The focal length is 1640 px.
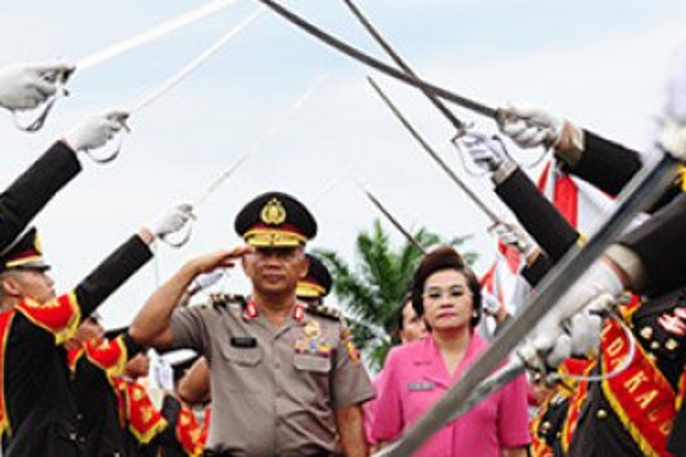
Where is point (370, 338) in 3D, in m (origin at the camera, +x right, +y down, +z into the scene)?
(0.70, 2.86, 42.39)

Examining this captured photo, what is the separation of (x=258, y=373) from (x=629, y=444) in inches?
71.1

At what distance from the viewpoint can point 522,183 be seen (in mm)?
5420

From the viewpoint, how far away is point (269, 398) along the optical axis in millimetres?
7342

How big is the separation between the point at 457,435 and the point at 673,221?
359 centimetres

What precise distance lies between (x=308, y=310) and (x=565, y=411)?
3.00 metres

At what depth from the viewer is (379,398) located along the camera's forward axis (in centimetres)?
714

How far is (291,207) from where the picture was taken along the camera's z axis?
25.1ft

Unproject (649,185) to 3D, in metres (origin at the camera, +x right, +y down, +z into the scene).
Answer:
(0.43, -0.06, 2.29)

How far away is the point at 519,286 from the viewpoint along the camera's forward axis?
29.1 ft

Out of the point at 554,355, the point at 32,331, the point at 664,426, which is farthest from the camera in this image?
the point at 32,331

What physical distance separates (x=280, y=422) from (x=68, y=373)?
145cm

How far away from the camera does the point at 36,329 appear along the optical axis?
24.8ft

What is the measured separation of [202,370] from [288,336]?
987mm

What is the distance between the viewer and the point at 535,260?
22.9 ft

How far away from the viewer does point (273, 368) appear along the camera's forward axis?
745 centimetres

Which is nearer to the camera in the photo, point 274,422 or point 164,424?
point 274,422

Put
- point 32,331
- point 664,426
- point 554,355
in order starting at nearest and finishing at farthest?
point 554,355 < point 664,426 < point 32,331

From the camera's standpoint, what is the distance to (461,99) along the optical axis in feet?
15.7

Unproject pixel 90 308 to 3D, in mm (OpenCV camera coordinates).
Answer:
(-1119, 355, 7224)

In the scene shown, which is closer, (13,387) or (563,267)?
(563,267)

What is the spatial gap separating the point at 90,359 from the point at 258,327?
1919 millimetres

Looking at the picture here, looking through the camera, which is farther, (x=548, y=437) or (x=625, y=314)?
(x=548, y=437)
